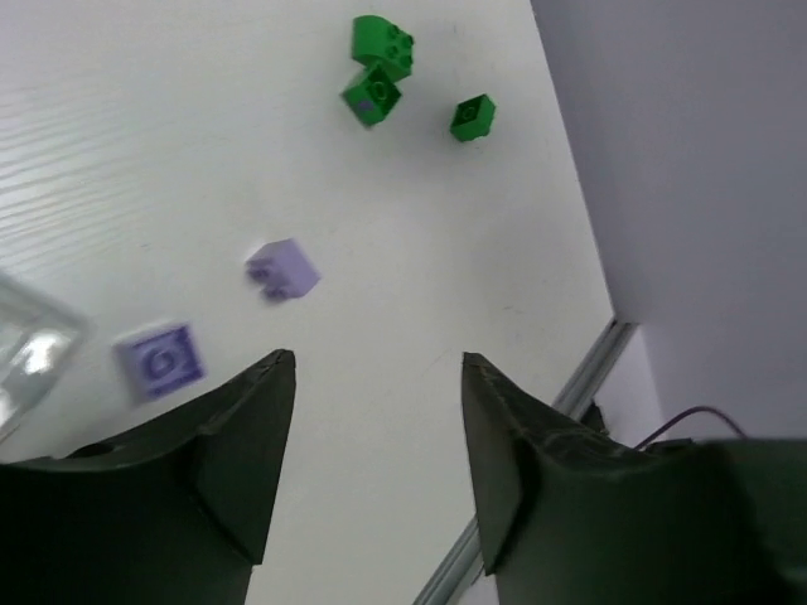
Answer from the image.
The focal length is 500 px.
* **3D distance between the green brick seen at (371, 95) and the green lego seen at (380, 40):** 47 millimetres
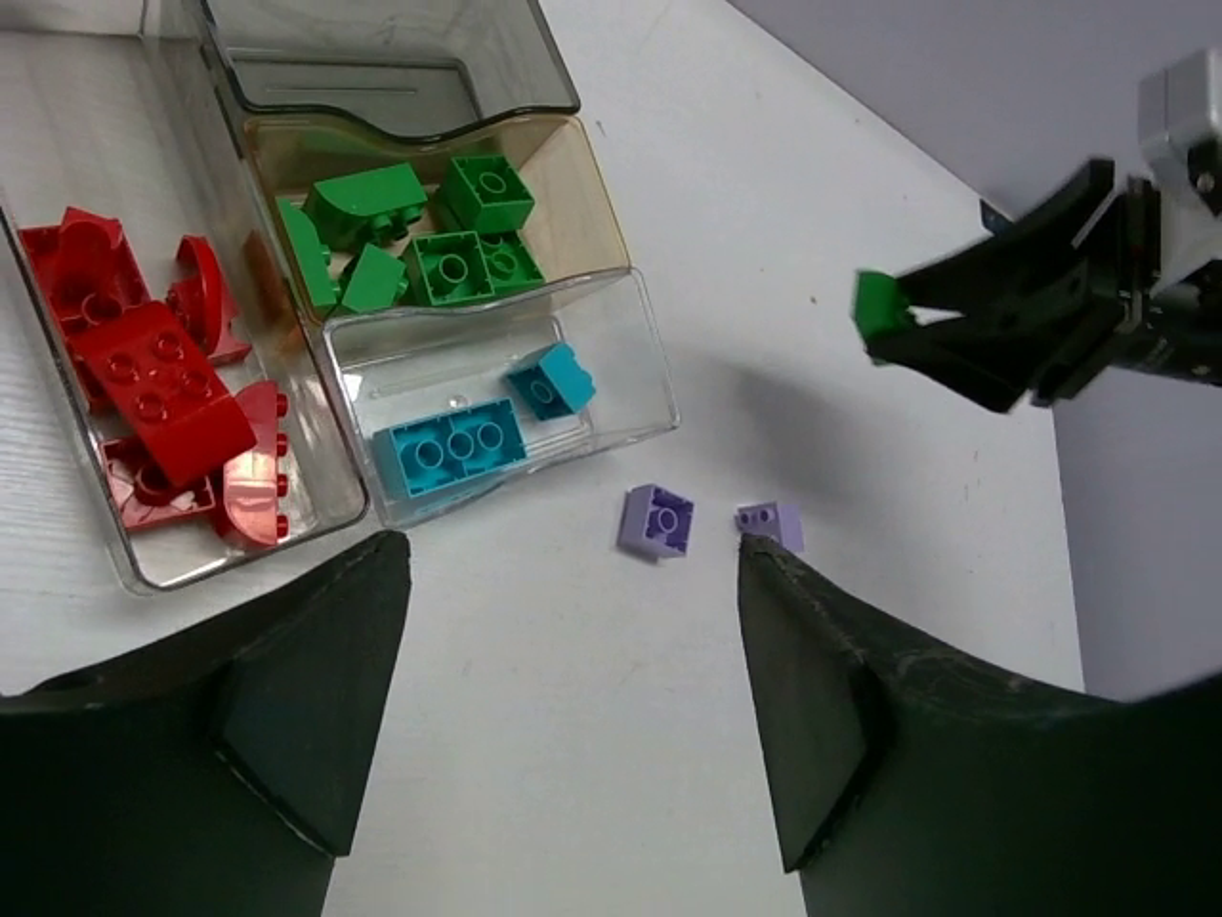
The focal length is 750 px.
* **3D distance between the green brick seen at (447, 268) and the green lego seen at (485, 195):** 41 millimetres
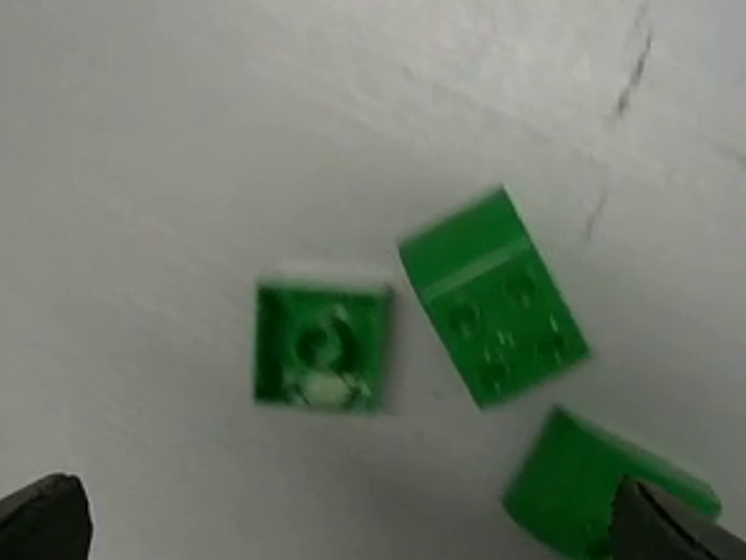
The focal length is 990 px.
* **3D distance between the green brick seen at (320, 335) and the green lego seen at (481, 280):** 43 millimetres
